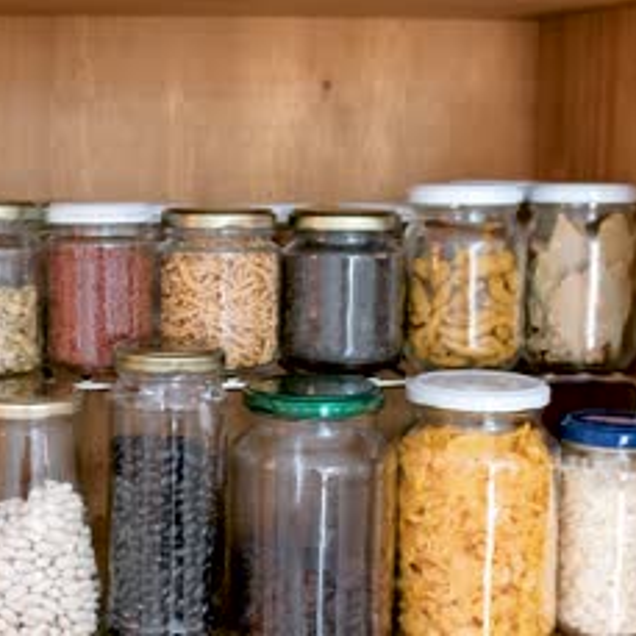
<question>Determine whether the jar of black beans at x=342, y=290 is located at a distance greater than 0.7 meters from the camera. Return a boolean.</question>
<answer>true</answer>
<question>Camera distance of the jar of dried pasta at x=465, y=276? No need to be exact.</question>
<answer>1.6 meters</answer>
<question>Tell me how far into the scene the spot at x=68, y=231 sits, measured from the camera. No need to be exact.</question>
<answer>1.6 meters</answer>
